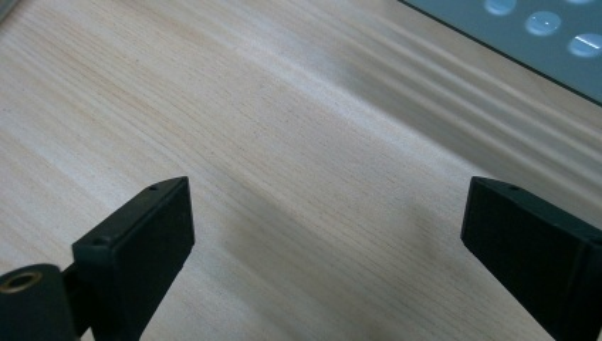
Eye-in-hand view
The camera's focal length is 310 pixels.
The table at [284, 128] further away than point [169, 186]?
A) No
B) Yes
B) Yes
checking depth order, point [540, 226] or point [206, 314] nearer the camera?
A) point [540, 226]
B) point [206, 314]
A) point [540, 226]
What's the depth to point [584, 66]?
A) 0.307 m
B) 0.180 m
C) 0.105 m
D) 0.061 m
C) 0.105 m
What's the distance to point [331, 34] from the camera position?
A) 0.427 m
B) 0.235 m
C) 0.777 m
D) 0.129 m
D) 0.129 m
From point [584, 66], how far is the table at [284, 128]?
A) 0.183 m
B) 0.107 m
B) 0.107 m
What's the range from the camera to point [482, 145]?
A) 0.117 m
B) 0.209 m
A) 0.117 m
